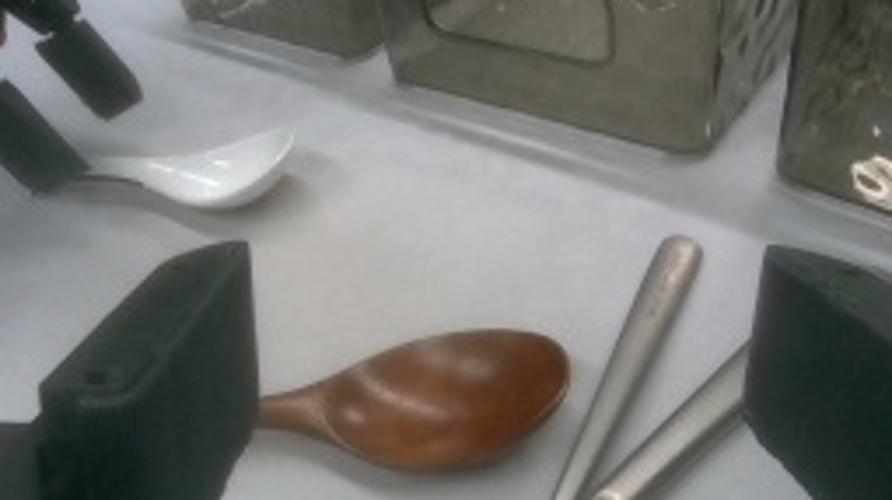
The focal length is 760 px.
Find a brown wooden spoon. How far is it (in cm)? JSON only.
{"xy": [435, 403], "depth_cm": 19.2}
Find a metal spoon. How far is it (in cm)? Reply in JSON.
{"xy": [218, 176], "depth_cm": 29.9}
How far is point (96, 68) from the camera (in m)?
0.323
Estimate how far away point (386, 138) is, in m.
0.317
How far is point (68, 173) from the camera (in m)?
0.280
